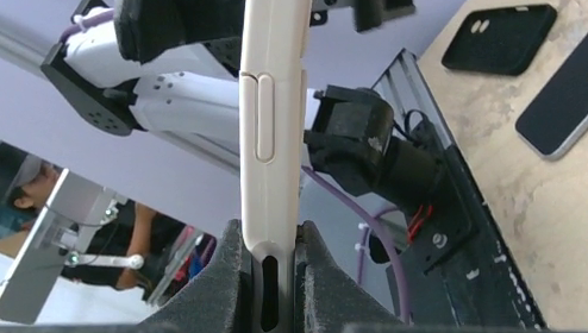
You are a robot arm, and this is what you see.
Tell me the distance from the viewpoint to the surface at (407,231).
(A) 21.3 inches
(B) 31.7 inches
A

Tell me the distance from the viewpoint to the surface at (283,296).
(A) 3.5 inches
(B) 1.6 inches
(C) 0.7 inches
A

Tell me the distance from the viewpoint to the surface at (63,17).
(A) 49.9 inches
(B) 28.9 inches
B

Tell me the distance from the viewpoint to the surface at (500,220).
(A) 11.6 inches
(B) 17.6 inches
B

